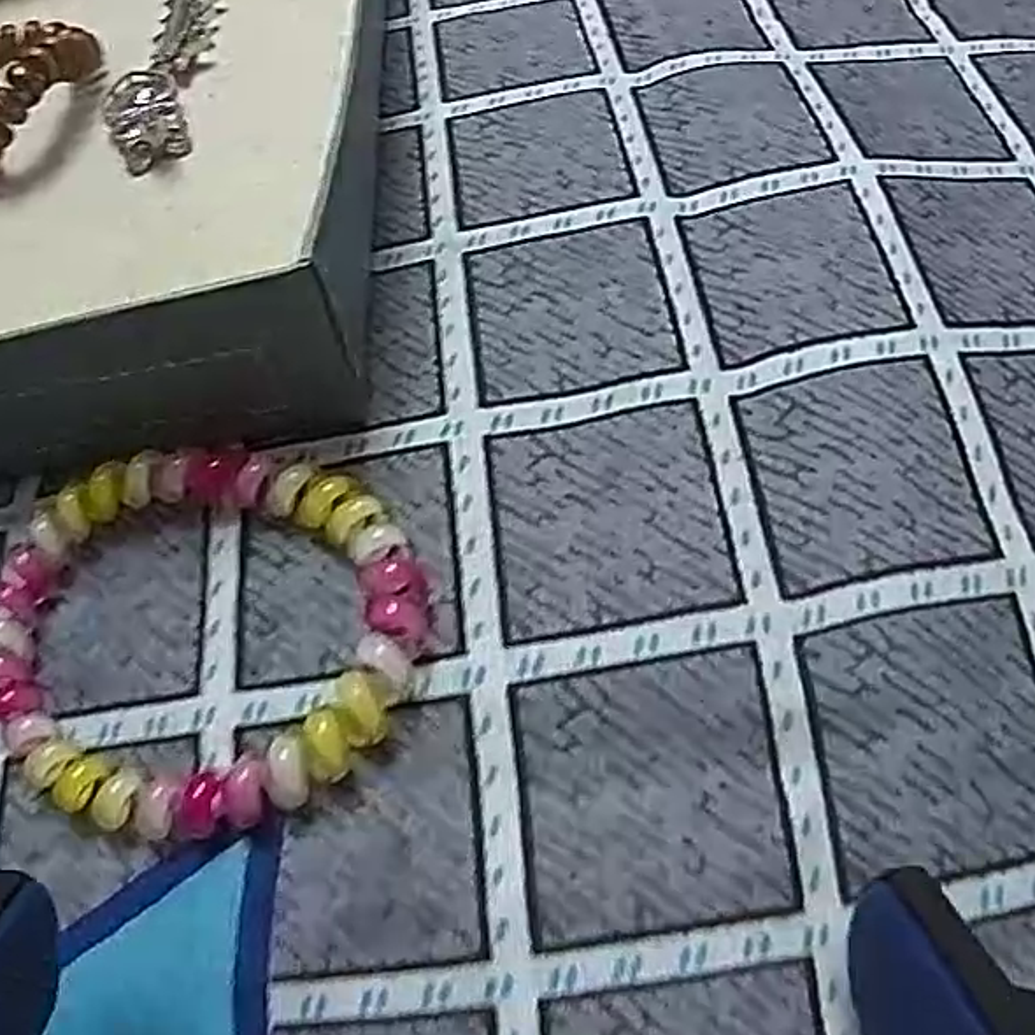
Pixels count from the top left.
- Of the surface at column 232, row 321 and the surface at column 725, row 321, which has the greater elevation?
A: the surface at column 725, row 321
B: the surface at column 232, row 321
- B
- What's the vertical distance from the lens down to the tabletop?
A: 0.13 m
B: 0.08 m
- A
